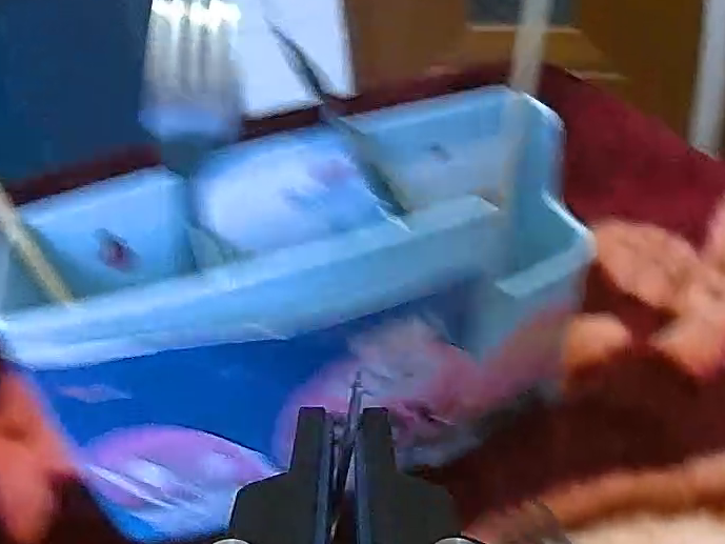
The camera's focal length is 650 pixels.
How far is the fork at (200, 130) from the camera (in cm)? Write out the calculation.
Actual span ≈ 3.0 cm
Edges: (145, 127), (239, 133)
Span in pixels = sqrt((239 - 145)^2 + (133 - 127)^2) = 94 px
Depth = focal length * actual span / span in pixels = 650 * 3.0 / 94 = 20.7 cm
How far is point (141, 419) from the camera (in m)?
0.167
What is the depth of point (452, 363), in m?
0.190
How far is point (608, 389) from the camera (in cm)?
24.9
